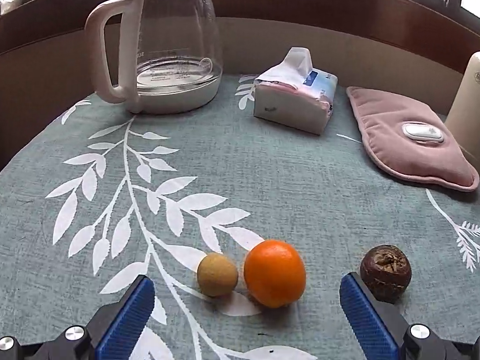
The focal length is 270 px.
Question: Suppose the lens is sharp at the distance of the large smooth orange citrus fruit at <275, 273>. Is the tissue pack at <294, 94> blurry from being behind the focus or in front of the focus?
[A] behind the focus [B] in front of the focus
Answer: A

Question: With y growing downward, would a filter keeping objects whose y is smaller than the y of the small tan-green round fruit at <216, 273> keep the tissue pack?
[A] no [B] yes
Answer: B

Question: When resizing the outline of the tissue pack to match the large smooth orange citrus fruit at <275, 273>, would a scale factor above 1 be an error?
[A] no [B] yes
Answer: B

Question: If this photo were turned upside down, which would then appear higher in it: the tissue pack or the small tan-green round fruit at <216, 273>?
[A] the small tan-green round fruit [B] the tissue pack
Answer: A

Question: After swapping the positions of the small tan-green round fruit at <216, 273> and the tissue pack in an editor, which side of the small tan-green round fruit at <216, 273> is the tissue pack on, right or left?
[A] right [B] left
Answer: B

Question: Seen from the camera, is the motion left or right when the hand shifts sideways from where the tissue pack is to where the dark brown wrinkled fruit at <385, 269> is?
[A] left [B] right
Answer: B

